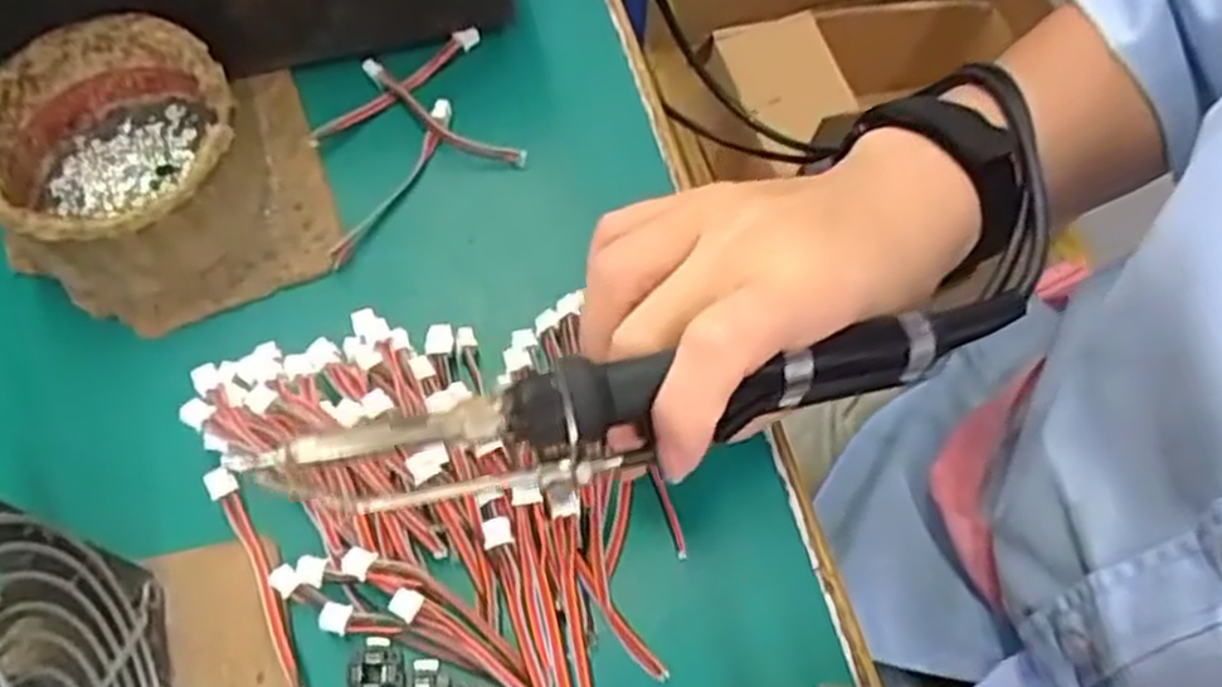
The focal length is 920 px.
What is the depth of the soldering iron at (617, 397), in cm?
24.3
